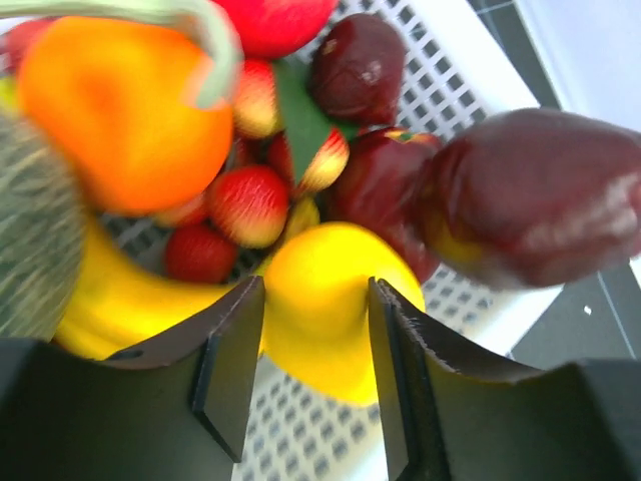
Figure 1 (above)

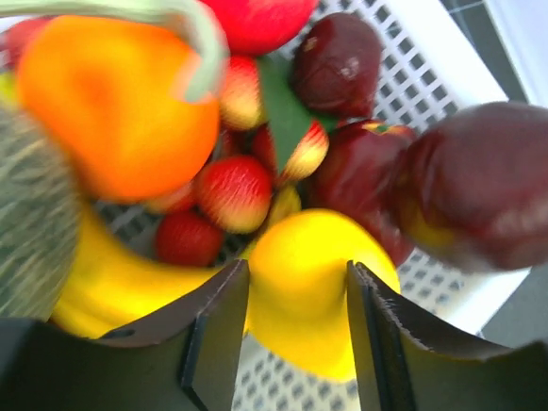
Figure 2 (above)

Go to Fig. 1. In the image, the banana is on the left.
